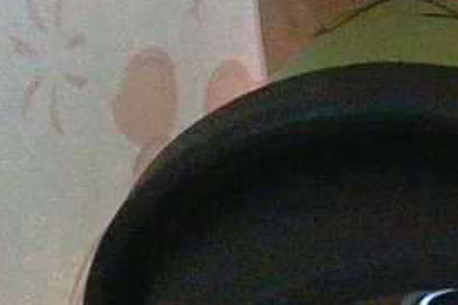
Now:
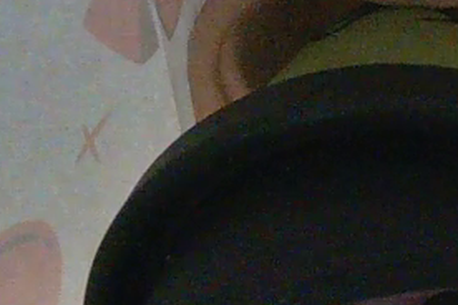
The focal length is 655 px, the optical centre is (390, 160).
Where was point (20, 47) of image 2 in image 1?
out of view
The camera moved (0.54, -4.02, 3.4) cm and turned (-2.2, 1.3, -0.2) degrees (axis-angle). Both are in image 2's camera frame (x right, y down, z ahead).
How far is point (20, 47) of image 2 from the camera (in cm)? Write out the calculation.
Match in image 1: out of view, so can't triangulate
Depth by eye: about 9.9 cm
